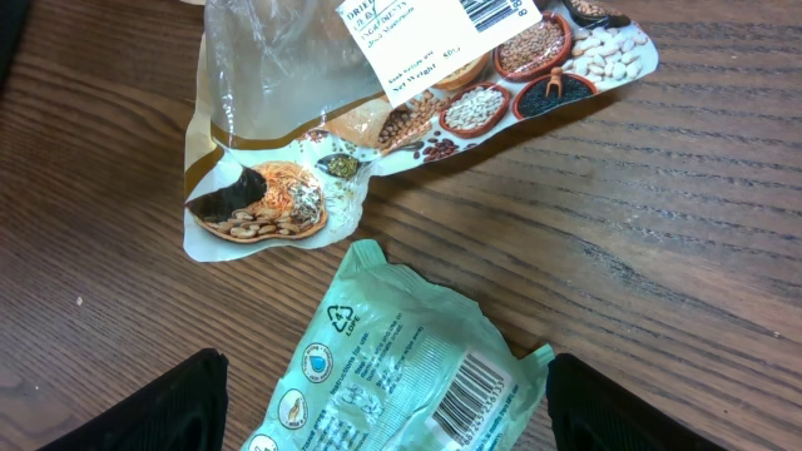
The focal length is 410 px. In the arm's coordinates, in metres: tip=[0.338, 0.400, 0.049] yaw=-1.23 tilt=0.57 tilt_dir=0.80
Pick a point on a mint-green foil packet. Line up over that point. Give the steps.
Mint-green foil packet: at (395, 357)
Spot straight below the gripper: (426, 343)
Gap right in the image ≈ -0.010 m
Gap up in the image ≈ -0.004 m
Image right, in the arm's axes = (cos(yaw), sin(yaw)) = (cos(-1.23), sin(-1.23)) = (0.334, -0.942)
Image up, in the arm's axes = (-sin(yaw), cos(yaw)) = (0.942, 0.334)
Move = gap right × image right + gap up × image up = -0.010 × (0.334, -0.942) + (-0.004) × (0.942, 0.334) = (-0.007, 0.008) m
Goal = tip + move = (0.338, 0.400) + (-0.007, 0.008) = (0.331, 0.408) m
Length of the move = √((-0.007)² + 0.008²) = 0.011 m
Already lined up (within 0.02 m)? 0.011 < 0.02, so yes
